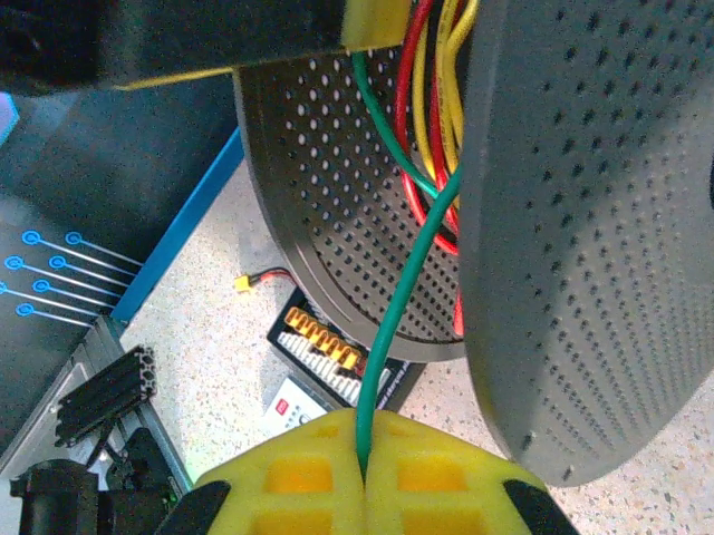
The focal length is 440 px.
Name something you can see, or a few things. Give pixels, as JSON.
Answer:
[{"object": "green cable", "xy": [391, 323]}]

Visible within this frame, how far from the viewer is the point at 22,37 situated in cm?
5.5

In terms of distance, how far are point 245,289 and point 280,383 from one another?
0.382ft

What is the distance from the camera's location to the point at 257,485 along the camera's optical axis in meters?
0.064

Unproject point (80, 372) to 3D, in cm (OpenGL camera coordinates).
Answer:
(-37.4, -13.6, -58.2)

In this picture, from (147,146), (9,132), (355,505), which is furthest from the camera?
(147,146)

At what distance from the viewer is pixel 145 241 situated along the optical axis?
602 mm

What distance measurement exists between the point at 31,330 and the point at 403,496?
66.2cm

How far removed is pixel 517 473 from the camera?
0.065 meters

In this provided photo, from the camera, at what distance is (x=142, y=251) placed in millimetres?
605

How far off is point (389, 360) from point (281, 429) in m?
0.116

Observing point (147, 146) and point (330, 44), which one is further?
point (147, 146)

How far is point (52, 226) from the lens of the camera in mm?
519

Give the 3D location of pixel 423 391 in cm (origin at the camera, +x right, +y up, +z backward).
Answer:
(4.8, -8.9, -32.4)

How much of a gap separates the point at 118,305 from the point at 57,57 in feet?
2.072

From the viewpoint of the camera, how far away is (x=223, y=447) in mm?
406

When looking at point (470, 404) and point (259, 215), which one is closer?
point (470, 404)

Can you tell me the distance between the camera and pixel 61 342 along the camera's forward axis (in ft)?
1.952
